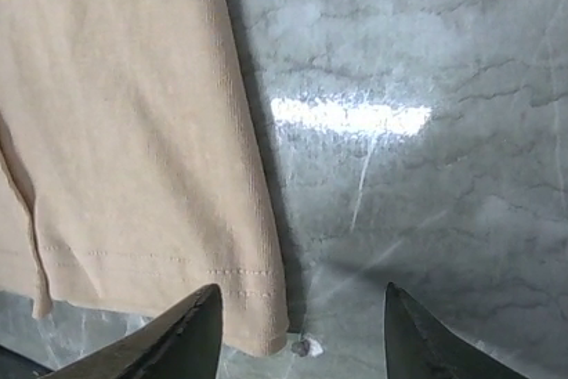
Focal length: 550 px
left/right distance from the fingertips to the tan cloth @ column 50, row 40
Round it. The horizontal offset in the image from the tool tip to the tan cloth @ column 50, row 40 is 9 cm to the left.
Along the approach axis only, how far from the fingertips to the tan cloth @ column 50, row 40? Round it. Ignoring sideways offset, the tan cloth @ column 50, row 40 is ahead of the fingertips along the approach axis by 9 cm.
